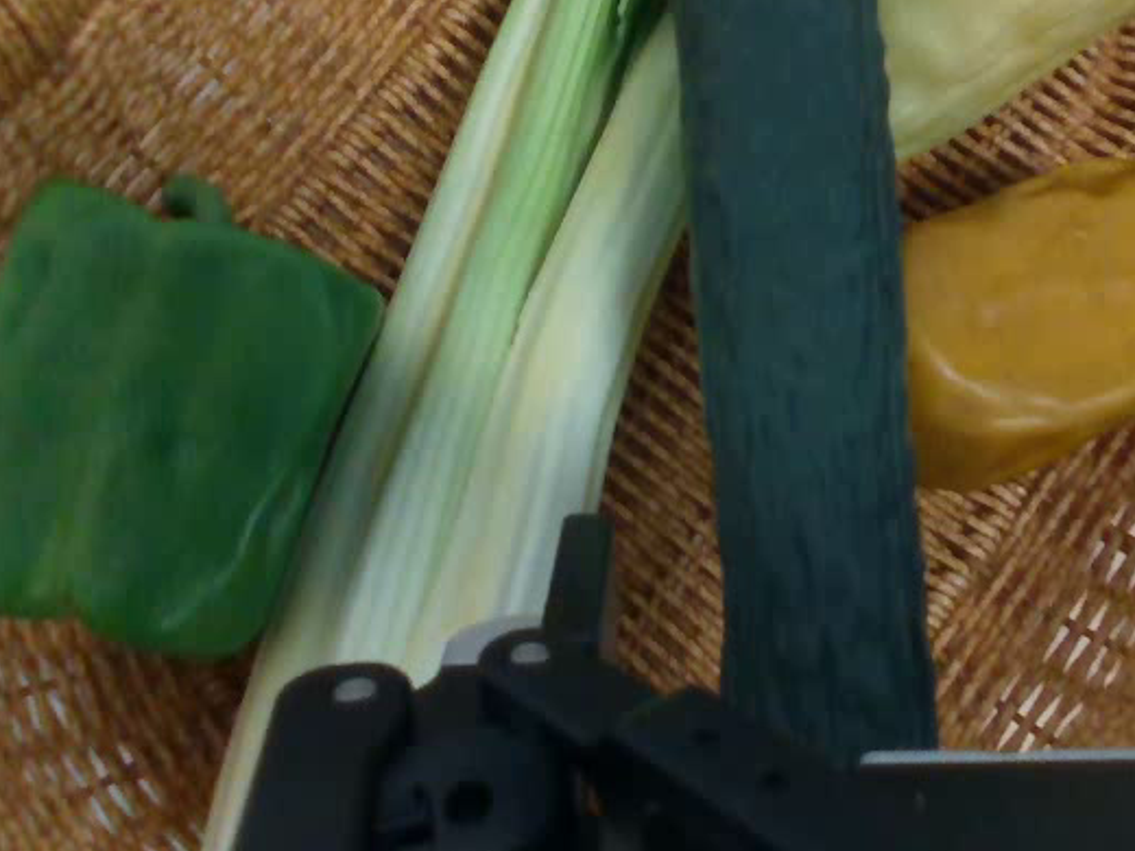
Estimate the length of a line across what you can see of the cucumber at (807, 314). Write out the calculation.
Real size ≈ 3.4 cm
Edge pixels: (699, 323), (901, 307)
Size in pixels = √((901 − 699)² + (323 − 307)²) = 203 px
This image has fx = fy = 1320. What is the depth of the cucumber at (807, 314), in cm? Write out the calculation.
Distance from the camera = focal length × real size ÷ size in pixels = 1320 × 3.4 ÷ 203 = 22.1 cm
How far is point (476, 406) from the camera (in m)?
0.25
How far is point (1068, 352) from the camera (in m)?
0.25
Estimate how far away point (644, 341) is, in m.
0.30
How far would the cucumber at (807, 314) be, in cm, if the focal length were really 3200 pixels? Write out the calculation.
Distance from the camera = focal length × real size ÷ size in pixels = 3200 × 3.4 ÷ 203 = 53.6 cm
